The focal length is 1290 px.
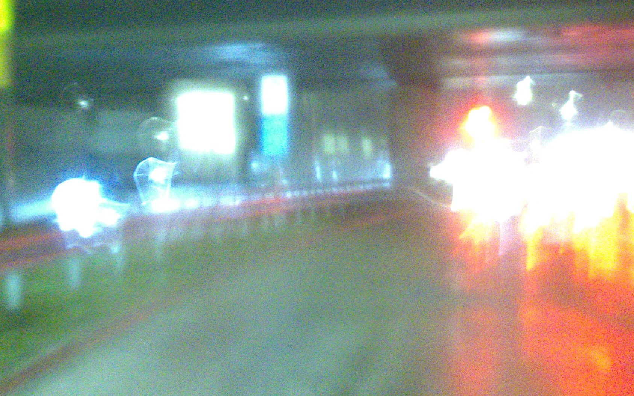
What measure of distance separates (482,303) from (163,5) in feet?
74.6

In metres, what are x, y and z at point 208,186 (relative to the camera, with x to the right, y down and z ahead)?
(-2.49, -0.25, 29.42)

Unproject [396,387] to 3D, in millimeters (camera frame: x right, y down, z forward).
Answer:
(591, 1395, 9566)

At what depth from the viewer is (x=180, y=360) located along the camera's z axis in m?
10.6

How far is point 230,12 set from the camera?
35635 millimetres

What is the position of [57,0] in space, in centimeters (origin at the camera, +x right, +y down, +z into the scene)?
(-310, -234, 1540)

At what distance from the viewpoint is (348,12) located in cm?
3427

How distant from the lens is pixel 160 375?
995cm

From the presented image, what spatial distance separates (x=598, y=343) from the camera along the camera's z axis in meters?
12.4

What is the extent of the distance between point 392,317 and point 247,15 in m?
22.5

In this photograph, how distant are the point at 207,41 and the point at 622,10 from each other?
11.4 meters

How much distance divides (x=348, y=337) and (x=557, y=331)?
2.20m

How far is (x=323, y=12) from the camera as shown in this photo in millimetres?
34609

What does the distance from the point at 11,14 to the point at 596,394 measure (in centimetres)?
894

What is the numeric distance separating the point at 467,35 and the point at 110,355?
930 inches

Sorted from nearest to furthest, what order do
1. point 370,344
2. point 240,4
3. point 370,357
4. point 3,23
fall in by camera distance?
point 370,357, point 370,344, point 3,23, point 240,4

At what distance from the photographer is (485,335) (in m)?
12.8

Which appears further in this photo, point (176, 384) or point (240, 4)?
point (240, 4)

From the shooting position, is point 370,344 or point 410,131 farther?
point 410,131

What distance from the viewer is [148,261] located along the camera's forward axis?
19.3 metres

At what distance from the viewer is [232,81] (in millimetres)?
29413

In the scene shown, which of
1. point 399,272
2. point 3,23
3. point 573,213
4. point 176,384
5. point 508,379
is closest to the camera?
point 176,384

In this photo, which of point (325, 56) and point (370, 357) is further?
point (325, 56)
